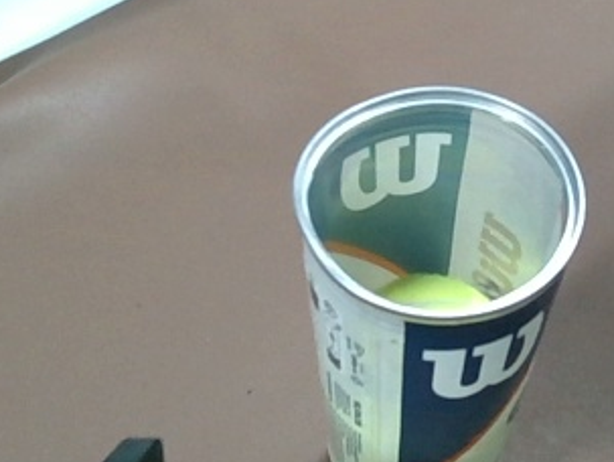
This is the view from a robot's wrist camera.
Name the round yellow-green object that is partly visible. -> A tennis ball.
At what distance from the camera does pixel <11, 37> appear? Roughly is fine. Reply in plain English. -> It's roughly 57cm from the lens.
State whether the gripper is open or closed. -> It can't be told for sure, because only one dark tip that may belong to the gripper is in view at the bottom edge.
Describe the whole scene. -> An open, clear cylindrical container with a metal rim and white W logos stands on a plain brown surface, with a yellow-green ball inside it. A small dark object pokes in at the bottom edge, and a bright white patch shows in the top left corner.
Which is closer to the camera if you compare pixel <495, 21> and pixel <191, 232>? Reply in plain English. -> It's pixel <191, 232>.
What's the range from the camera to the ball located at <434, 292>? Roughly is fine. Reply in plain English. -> The ball located at <434, 292> sits about 26cm away.
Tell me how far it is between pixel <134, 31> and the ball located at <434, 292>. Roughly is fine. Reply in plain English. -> The distance is about 37cm.
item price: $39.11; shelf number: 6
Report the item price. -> The item price is $39.11.
